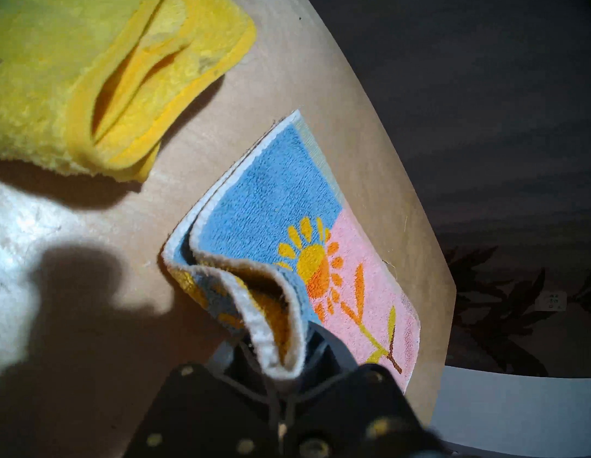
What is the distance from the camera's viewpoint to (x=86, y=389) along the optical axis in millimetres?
113

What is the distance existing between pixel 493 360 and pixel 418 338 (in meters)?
0.861

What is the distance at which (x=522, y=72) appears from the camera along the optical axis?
608 mm

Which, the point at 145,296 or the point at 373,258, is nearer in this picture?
the point at 145,296

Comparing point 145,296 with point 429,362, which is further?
point 429,362

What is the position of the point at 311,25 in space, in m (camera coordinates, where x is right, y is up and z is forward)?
(0.019, 0.236, 0.289)

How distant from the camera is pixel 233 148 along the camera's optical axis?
0.198 meters

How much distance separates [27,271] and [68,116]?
83 millimetres

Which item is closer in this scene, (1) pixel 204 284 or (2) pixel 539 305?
(1) pixel 204 284

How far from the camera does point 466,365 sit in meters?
0.983

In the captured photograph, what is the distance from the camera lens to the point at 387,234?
0.369 metres

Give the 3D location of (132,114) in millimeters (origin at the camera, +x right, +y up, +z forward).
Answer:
(-66, 48, 101)

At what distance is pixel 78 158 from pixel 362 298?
27.6cm

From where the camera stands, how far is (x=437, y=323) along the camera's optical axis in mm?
509

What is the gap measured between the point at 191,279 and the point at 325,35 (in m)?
0.325

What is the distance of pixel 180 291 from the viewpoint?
0.521 feet

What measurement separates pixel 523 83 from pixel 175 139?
3.044 feet

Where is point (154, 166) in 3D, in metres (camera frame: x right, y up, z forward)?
(-0.085, 0.039, 0.155)

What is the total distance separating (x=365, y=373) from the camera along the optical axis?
73 mm

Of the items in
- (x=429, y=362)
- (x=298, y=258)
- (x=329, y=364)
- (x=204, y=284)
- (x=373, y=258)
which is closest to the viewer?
(x=329, y=364)

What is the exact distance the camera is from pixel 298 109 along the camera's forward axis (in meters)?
0.257

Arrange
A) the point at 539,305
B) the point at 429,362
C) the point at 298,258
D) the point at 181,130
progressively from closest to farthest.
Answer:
the point at 181,130, the point at 298,258, the point at 429,362, the point at 539,305

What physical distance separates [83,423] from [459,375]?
867 mm
